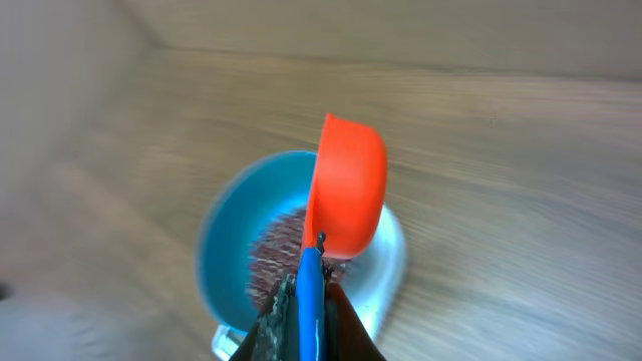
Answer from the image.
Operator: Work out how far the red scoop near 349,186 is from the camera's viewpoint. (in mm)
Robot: I'd say 124 mm.
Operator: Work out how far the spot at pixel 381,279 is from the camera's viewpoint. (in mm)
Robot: I'd say 293 mm.
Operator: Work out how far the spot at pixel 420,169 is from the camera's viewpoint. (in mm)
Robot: I'd say 376 mm.
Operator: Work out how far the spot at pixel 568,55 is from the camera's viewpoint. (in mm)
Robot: I'd say 342 mm.
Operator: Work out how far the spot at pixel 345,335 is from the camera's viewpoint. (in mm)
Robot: I'd say 64 mm.
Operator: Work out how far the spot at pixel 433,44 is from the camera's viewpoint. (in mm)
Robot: I'd say 418 mm.
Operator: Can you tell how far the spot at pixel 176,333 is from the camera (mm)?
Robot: 399 mm, roughly.
